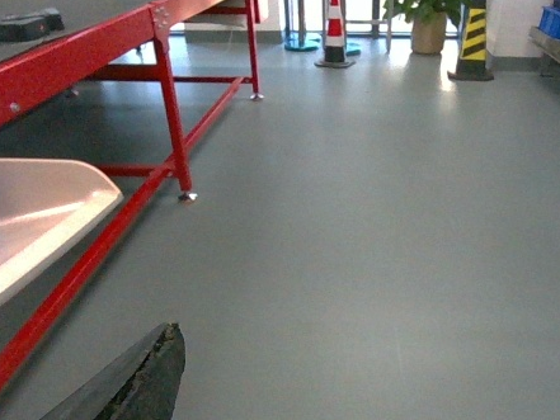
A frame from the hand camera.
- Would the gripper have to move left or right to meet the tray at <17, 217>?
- It's left for the tray at <17, 217>.
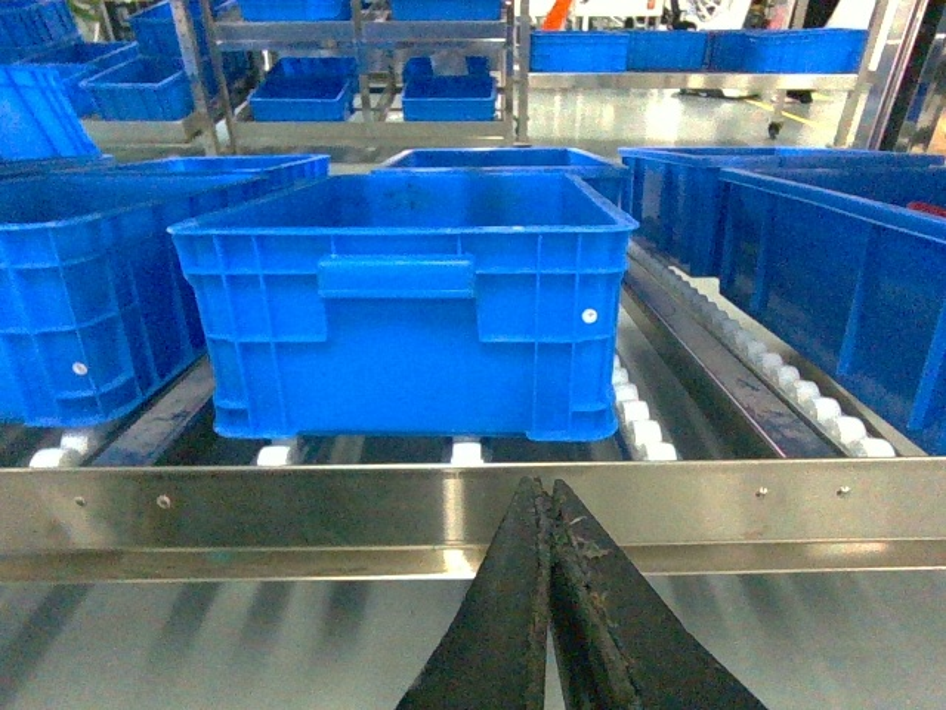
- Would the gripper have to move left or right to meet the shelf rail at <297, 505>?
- It's left for the shelf rail at <297, 505>.
